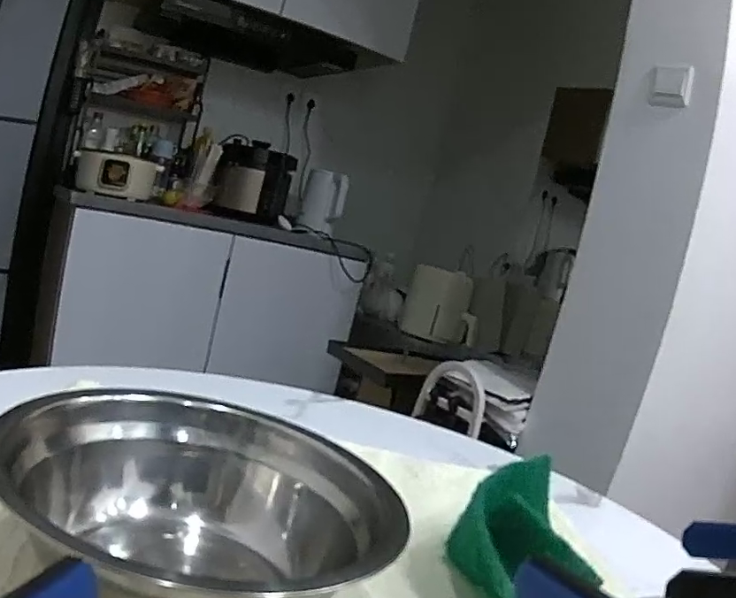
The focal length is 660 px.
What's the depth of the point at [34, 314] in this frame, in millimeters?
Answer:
about 1833 millimeters
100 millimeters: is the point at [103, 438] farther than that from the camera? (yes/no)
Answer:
yes
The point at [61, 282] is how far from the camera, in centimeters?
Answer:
about 150.8 centimeters
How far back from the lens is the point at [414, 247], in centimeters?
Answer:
about 242.3 centimeters
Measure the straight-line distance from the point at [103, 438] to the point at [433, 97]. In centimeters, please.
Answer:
about 226.5 centimeters
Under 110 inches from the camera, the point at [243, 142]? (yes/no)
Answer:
yes
